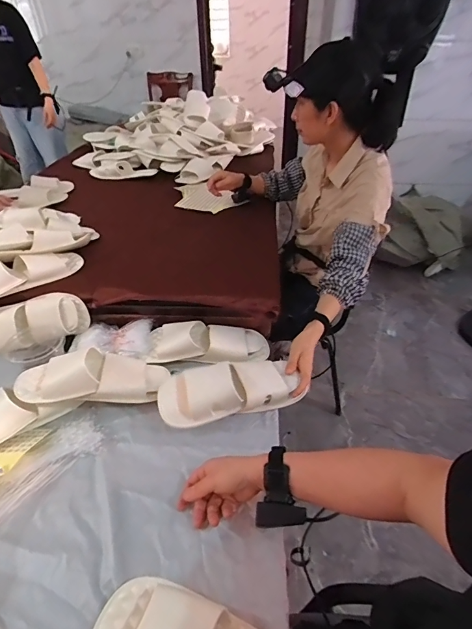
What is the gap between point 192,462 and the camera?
24.91 inches

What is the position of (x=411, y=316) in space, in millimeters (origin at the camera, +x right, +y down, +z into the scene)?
(960, 9, 2018)

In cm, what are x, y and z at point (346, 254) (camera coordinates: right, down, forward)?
(26.7, -14.6, 89.3)

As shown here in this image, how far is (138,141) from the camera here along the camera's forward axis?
162.7 centimetres

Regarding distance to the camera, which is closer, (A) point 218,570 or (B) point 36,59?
(A) point 218,570

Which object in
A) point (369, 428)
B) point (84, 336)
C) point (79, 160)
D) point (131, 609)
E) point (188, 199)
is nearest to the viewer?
point (131, 609)

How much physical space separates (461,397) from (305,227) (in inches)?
39.69

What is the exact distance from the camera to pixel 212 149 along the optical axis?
1.65 meters

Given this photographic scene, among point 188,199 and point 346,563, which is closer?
point 346,563

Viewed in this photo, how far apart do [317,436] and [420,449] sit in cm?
37.9

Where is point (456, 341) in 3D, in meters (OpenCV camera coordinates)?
(1.082, 0.132, 1.807)

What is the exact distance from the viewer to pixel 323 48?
0.88 meters

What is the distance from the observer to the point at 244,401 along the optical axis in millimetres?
677

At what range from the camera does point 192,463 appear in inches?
24.82

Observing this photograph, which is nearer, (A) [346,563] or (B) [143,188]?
(A) [346,563]

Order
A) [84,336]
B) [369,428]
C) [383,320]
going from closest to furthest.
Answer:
[84,336] → [369,428] → [383,320]

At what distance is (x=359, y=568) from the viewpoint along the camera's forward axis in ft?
3.58

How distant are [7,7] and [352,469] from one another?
2.77 metres

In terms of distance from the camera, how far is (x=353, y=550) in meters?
1.11

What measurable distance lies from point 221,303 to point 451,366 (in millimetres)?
1342

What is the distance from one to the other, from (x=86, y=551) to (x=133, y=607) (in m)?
0.11

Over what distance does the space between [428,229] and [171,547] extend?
2.32 metres

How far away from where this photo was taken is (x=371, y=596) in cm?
63.2
